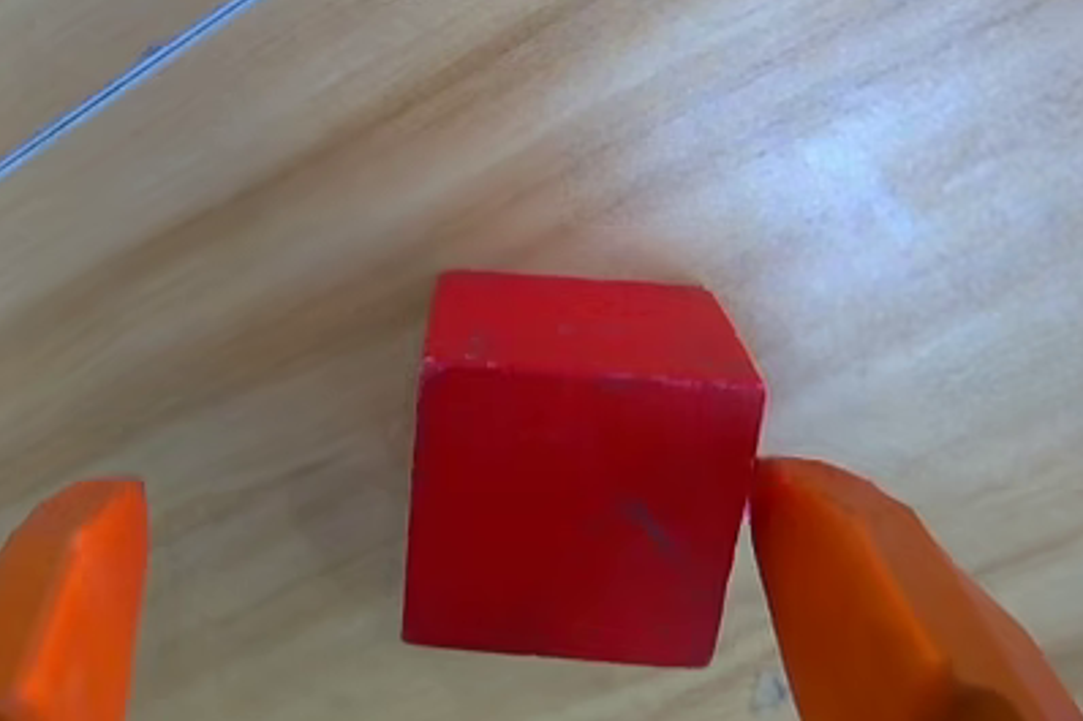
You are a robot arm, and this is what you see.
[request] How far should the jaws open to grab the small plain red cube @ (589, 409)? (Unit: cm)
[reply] That'd be about 3.9 centimetres.
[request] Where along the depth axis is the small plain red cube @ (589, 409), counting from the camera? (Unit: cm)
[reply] Its depth is about 12.4 centimetres.
